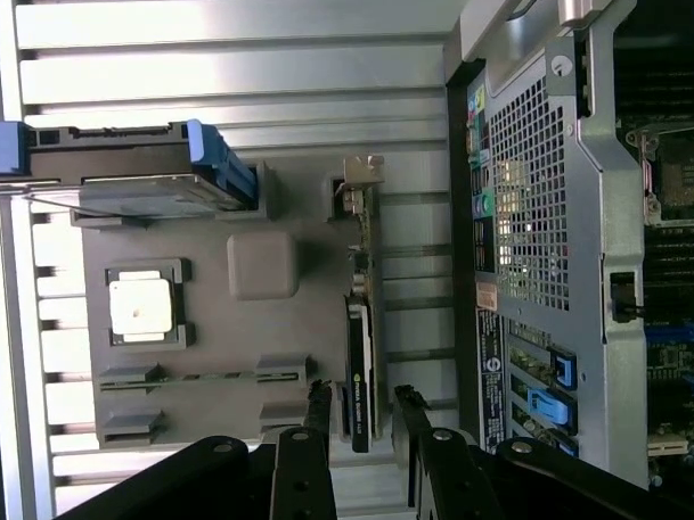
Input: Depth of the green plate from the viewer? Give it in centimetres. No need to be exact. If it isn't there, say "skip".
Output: skip
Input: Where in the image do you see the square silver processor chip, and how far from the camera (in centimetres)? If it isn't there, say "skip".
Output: (140, 306), 31cm
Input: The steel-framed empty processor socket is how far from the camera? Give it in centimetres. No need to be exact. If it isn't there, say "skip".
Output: skip
